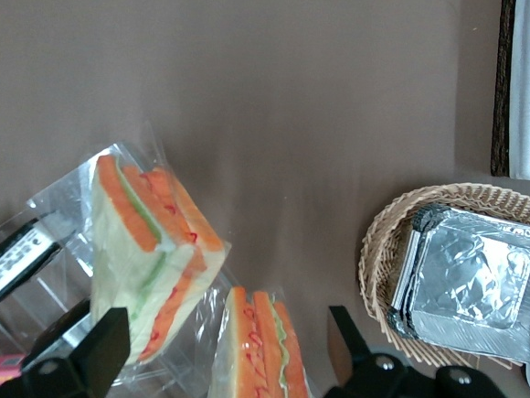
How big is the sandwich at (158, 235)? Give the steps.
Real span ≈ 12.7 cm
Endpoints: (158, 353), (159, 167)
Apparent span = √((159 - 158)² + (353 - 167)²) = 186 px
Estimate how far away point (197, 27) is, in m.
0.392
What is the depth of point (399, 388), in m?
0.087
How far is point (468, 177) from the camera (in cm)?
48.8
